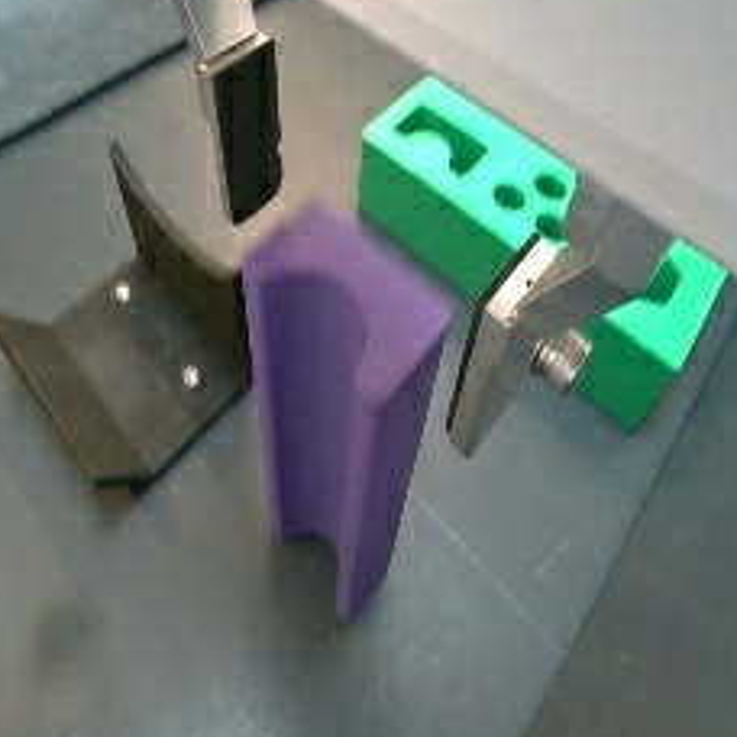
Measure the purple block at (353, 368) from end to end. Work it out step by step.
Actual span ~ 14.4 cm
Edge pixels: (337, 215), (377, 582)
Span in pixels = sqrt((377 - 337)**2 + (582 - 215)**2) = 369 px
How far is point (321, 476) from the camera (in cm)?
23.4
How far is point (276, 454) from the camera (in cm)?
21.9
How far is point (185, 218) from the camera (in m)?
0.39
